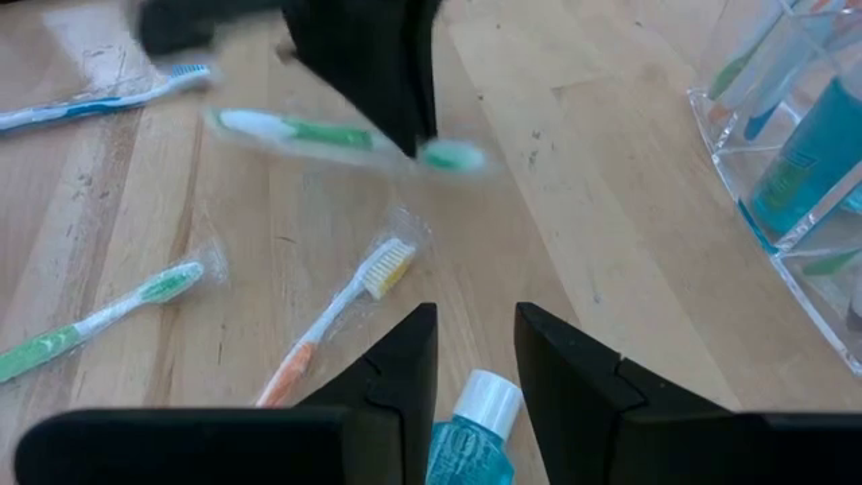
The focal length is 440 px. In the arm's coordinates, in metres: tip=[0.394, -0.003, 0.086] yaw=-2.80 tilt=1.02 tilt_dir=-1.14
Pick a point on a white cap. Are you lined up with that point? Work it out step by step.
White cap: pixel (489, 400)
Where the gripper would land, going straight down: (483, 401)
Gap right in the picture ≈ 0.002 m
Gap up in the picture ≈ -0.001 m
Picture right, in the arm's axes = (cos(yaw), sin(yaw)) = (cos(-2.80), sin(-2.80)) = (-0.942, -0.335)
Picture up, in the arm's axes = (-sin(yaw), cos(yaw)) = (0.335, -0.942)
Move = gap right × picture right + gap up × picture up = 0.002 × (-0.942, -0.335) + (-0.001) × (0.335, -0.942) = (-0.002, 0.000) m
Goal = tip + move = (0.394, -0.003) + (-0.002, 0.000) = (0.392, -0.003) m
Length of the move = √((-0.002)² + 0.000²) = 0.002 m
Lined up (within 0.02 m)? 0.002 < 0.02, so yes
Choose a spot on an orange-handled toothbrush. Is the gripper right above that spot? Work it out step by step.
Orange-handled toothbrush: pixel (314, 333)
Where the gripper would land, going straight down: (483, 401)
Gap right in the picture ≈ -0.077 m
Gap up in the picture ≈ 0.038 m
Picture right, in the arm's axes = (cos(yaw), sin(yaw)) = (cos(-2.80), sin(-2.80)) = (-0.942, -0.335)
Picture up, in the arm's axes = (-sin(yaw), cos(yaw)) = (0.335, -0.942)
Move = gap right × picture right + gap up × picture up = -0.077 × (-0.942, -0.335) + 0.038 × (0.335, -0.942) = (0.085, -0.010) m
Goal = tip + move = (0.394, -0.003) + (0.085, -0.010) = (0.479, -0.013) m
Length of the move = √(0.085² + (-0.010)²) = 0.086 m
Lined up (within 0.02 m)? 0.086 ≥ 0.02, so no
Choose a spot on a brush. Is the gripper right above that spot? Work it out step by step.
Brush: pixel (337, 138)
Where the gripper would land, going straight down: (483, 401)
Gap right in the picture ≈ -0.083 m
Gap up in the picture ≈ 0.170 m
Picture right, in the arm's axes = (cos(yaw), sin(yaw)) = (cos(-2.80), sin(-2.80)) = (-0.942, -0.335)
Picture up, in the arm's axes = (-sin(yaw), cos(yaw)) = (0.335, -0.942)
Move = gap right × picture right + gap up × picture up = -0.083 × (-0.942, -0.335) + 0.170 × (0.335, -0.942) = (0.135, -0.132) m
Goal = tip + move = (0.394, -0.003) + (0.135, -0.132) = (0.529, -0.135) m
Length of the move = √(0.135² + (-0.132)²) = 0.189 m
Lined up (within 0.02 m)? 0.189 ≥ 0.02, so no
